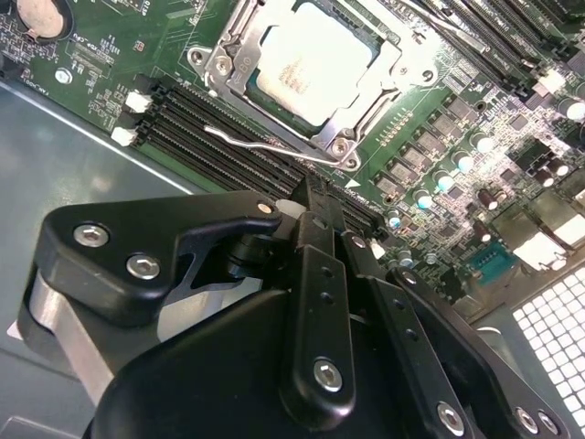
Tell which is farther away: point <474, 45> or point <392, 305>.
A: point <392, 305> B: point <474, 45>
-> B
Quick one: depth of the cpu at pixel <310, 69>?
A: 6 cm B: 10 cm C: 16 cm D: 4 cm
-> C
Say whether point <319, 139> is located less than 30 cm from the camera that shot this.
A: No B: Yes
-> B
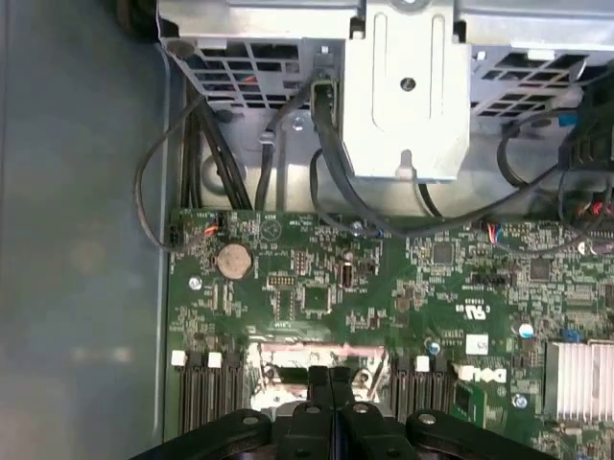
Tell which is farther away: the motherboard at pixel <307, 287> or point <328, 405>.
A: the motherboard at pixel <307, 287> B: point <328, 405>
-> A
Quick one: depth of point <503, 212>?
A: 39 cm B: 23 cm
-> B
Say whether point <465, 385> is located less than 50 cm from the camera that shot this.
A: Yes B: No
-> A
